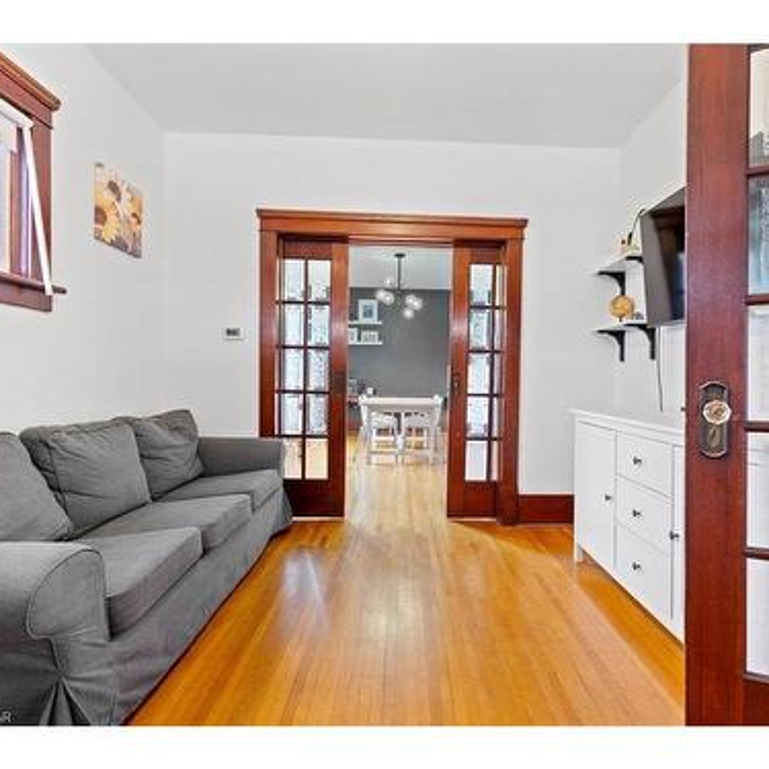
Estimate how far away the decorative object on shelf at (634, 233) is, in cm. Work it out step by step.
Opposite edges: (637, 211), (632, 258)
Actual size ≈ 30.5 cm
Size in pixels = sqrt((637 - 632)^2 + (258 - 211)^2) = 47 px
Focal length ≈ 510 px
Depth = focal length * actual size / size in pixels = 510 * 30.5 / 47 = 331.0 cm
